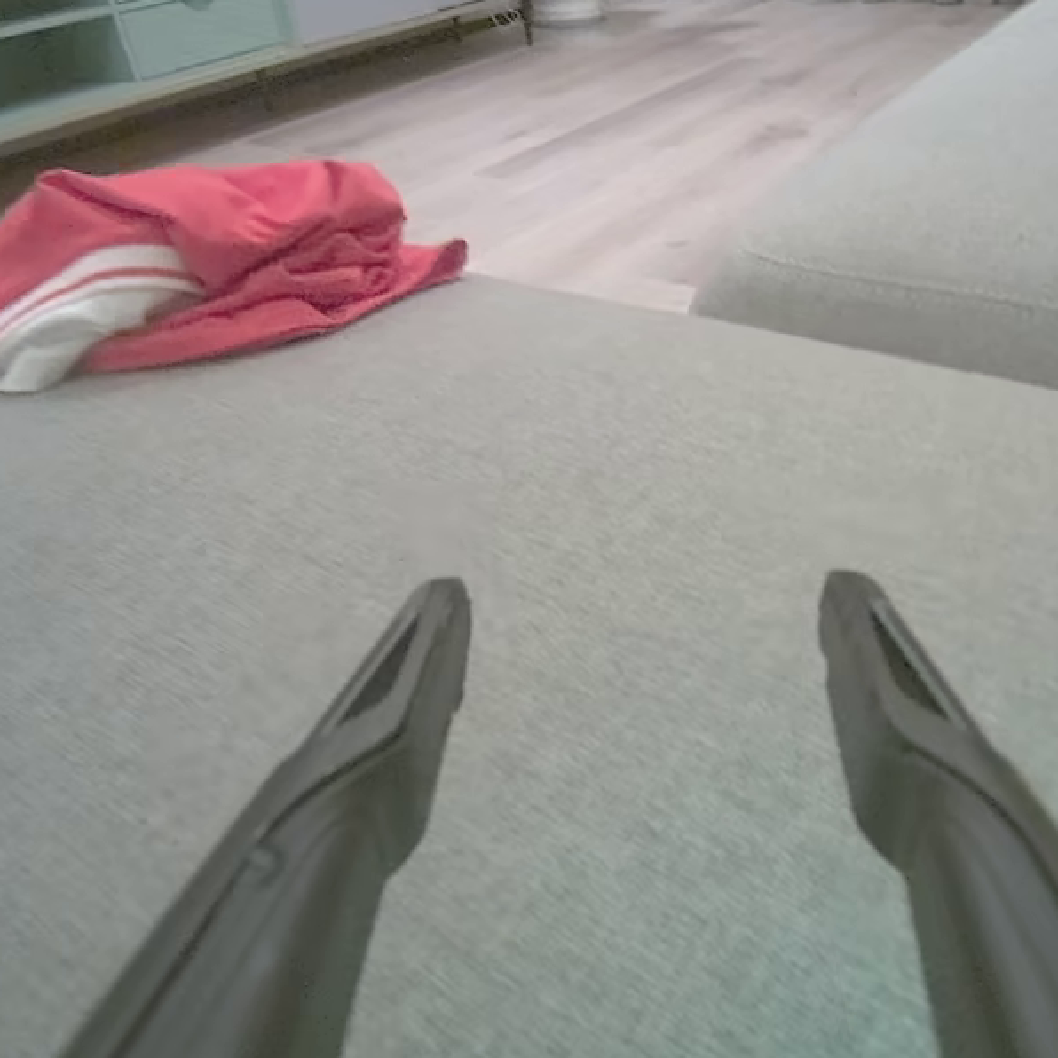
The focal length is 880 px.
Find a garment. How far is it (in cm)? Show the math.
Location: (205, 258)
Opposite edges: (166, 167), (202, 359)
Apparent size = sqrt((202 - 166)^2 + (359 - 167)^2) = 195 px
Physical size ≈ 8.0 cm
Distance = focal length * physical size / apparent size = 880 * 8.0 / 195 = 36.1 cm
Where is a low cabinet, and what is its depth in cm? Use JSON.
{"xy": [116, 0], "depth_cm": 182.6}
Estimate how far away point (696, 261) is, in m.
1.370
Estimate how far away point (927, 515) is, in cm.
24.1
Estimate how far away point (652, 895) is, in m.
0.158
